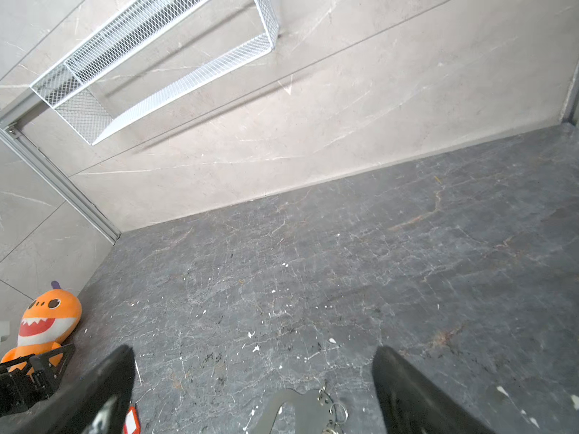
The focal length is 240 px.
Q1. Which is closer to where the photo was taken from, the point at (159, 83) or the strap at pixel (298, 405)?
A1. strap at pixel (298, 405)

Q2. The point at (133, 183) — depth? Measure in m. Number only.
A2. 0.671

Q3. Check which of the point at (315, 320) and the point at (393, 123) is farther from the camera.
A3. point at (393, 123)

